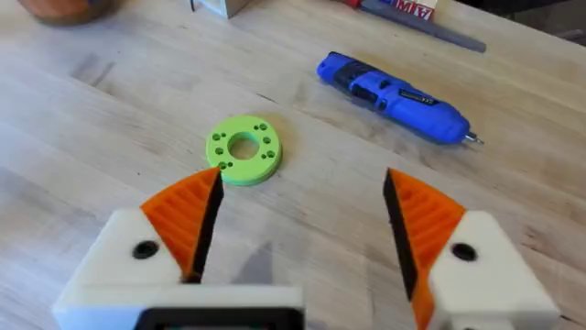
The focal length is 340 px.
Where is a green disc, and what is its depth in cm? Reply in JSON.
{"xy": [244, 172], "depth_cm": 38.3}
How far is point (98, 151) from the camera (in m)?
0.404
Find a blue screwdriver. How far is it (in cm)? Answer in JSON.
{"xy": [401, 104], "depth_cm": 41.2}
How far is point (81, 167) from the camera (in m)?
0.395
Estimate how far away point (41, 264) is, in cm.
34.8
